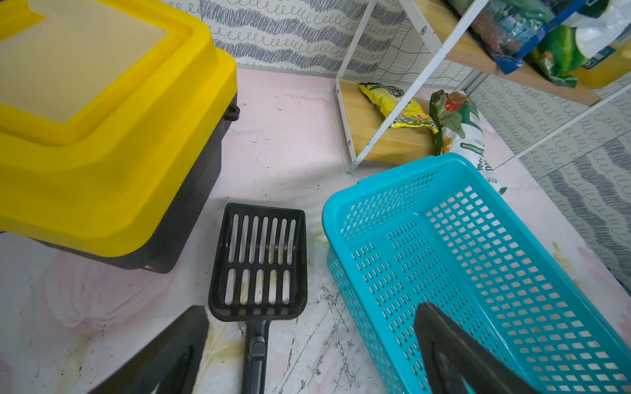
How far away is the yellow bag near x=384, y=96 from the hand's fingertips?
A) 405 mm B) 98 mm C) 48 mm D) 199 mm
A
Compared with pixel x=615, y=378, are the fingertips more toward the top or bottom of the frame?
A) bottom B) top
B
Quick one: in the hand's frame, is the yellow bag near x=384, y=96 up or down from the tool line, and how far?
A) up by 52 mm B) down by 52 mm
A
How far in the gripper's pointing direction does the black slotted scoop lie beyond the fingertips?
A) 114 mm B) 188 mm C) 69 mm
A
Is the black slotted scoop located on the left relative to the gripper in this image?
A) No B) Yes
B
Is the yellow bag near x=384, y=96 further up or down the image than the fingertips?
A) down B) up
B
